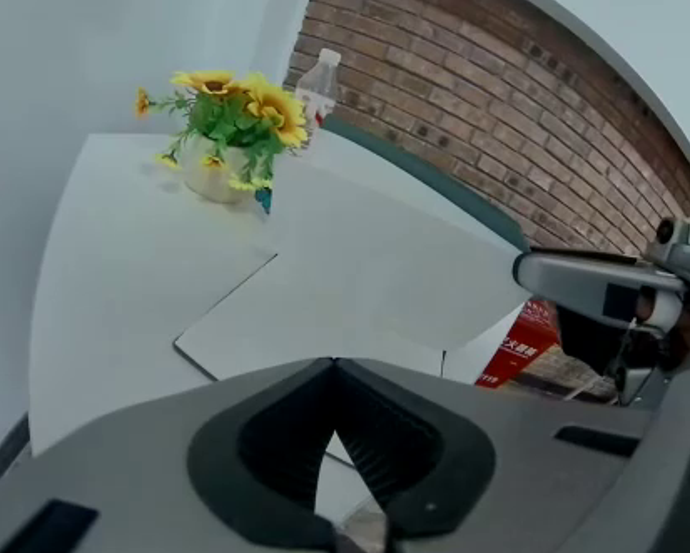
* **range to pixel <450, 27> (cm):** 49.9
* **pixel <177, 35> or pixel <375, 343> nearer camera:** pixel <375, 343>
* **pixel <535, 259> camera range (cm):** 13.4
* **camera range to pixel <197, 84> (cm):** 21.2
